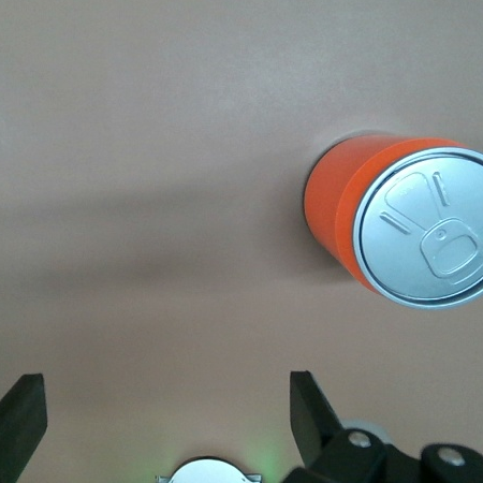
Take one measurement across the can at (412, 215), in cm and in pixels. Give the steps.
True size ≈ 16.5 cm
Edge pixels: (375, 291), (451, 139)
Size in the image = √((451 - 375)² + (291 - 139)²) = 170 px
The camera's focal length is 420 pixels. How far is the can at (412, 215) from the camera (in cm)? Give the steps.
Distance from the camera = focal length · true size / size in the image = 420 · 16.5 / 170 = 40.8 cm
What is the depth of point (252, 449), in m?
0.71
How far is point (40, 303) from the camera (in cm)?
67.3
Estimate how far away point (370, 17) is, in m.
0.55
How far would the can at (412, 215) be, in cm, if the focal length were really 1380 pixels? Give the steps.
Distance from the camera = focal length · true size / size in the image = 1380 · 16.5 / 170 = 133.9 cm
